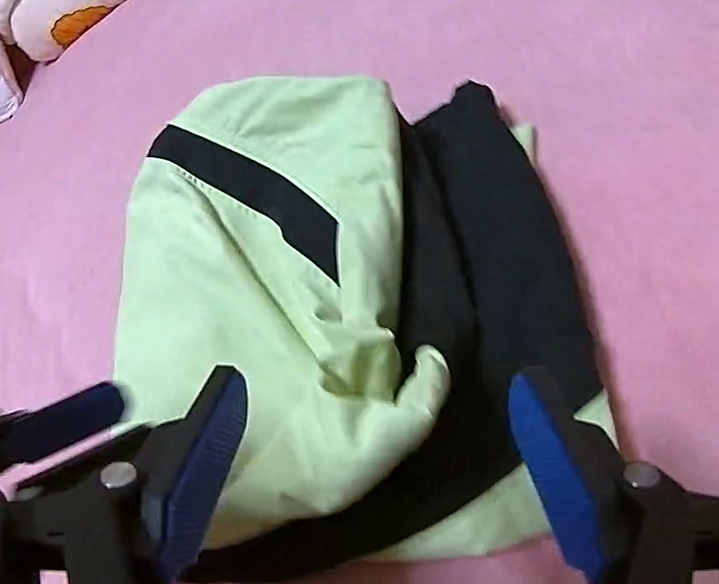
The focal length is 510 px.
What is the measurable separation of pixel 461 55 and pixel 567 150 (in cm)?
14.9

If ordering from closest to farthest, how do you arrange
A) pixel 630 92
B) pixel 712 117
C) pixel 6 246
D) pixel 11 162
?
pixel 712 117
pixel 630 92
pixel 6 246
pixel 11 162

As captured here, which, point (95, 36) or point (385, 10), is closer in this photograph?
point (385, 10)

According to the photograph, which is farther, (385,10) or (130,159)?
(130,159)

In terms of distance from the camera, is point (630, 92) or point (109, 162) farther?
point (109, 162)

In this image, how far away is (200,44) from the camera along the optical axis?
0.63 m

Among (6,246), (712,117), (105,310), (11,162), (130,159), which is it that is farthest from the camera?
(11,162)

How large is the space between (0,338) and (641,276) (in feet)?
2.42

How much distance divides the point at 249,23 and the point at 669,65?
52.6cm

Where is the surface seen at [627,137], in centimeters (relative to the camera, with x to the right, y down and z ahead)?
(17.8, -9.9, 28.7)

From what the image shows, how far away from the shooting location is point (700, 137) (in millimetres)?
259

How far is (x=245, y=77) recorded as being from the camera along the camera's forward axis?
0.53m

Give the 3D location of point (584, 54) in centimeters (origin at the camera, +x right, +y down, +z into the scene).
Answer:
(17.7, -18.3, 33.1)

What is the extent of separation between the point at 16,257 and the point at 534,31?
754mm

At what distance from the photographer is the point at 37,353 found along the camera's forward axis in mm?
500

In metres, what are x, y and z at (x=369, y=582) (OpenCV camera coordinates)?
(0.004, 0.163, 0.246)

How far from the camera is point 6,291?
2.012 ft

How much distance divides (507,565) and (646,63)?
0.35 meters

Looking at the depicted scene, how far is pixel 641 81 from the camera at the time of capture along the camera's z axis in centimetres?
29.7

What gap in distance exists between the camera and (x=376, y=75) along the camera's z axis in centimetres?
42.9

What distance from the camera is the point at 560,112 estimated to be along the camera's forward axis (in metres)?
0.32

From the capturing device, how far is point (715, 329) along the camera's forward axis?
0.22m

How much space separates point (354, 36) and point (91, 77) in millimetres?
635
